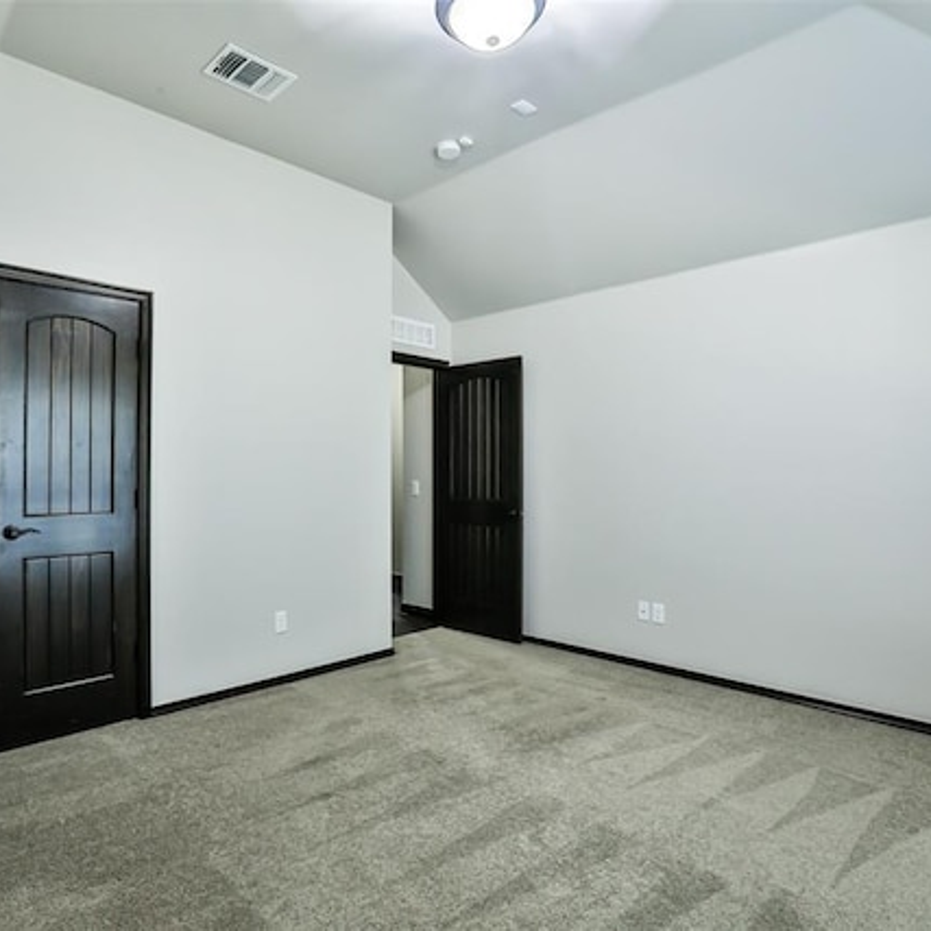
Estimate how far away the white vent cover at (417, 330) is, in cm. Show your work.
Edges: (391, 329), (437, 337)
True size ≈ 37.6 cm
Size in pixels = √((437 − 391)² + (337 − 329)²) = 47 px
Focal length ≈ 640 px
Distance from the camera = focal length × true size ÷ size in pixels = 640 × 37.6 ÷ 47 = 512.0 cm
